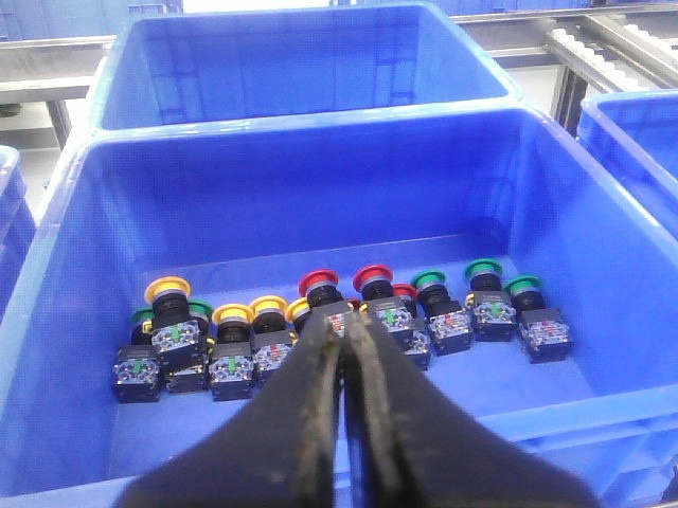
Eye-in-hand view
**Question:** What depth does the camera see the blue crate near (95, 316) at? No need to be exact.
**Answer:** 409 mm

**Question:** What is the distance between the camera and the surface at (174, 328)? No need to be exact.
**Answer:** 420 mm

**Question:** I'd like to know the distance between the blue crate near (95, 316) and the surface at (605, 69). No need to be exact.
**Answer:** 991 mm

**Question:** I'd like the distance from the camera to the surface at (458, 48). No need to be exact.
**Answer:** 642 mm

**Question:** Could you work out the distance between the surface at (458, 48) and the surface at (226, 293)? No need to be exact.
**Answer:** 405 mm

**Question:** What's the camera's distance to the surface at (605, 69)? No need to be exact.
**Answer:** 1003 mm

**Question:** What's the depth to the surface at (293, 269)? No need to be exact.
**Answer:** 554 mm

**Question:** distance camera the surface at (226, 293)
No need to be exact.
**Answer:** 527 mm

